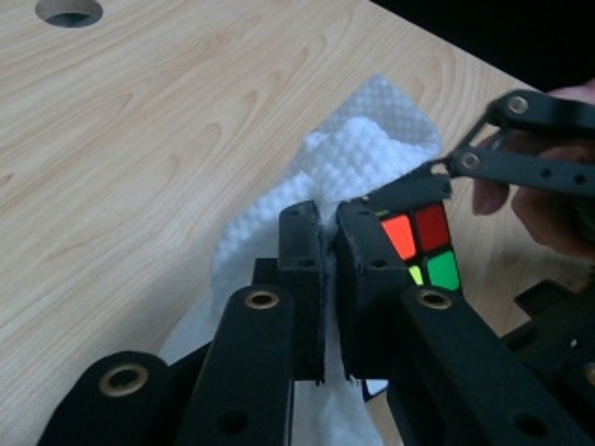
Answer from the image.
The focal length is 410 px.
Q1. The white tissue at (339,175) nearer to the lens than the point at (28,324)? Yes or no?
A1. yes

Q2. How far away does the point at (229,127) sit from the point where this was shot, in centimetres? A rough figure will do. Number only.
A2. 29

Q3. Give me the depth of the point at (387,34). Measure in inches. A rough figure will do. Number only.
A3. 16

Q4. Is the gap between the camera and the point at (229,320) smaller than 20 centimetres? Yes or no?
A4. yes

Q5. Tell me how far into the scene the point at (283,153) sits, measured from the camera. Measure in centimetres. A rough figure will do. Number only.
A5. 29

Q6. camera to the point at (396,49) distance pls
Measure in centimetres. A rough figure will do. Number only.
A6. 40

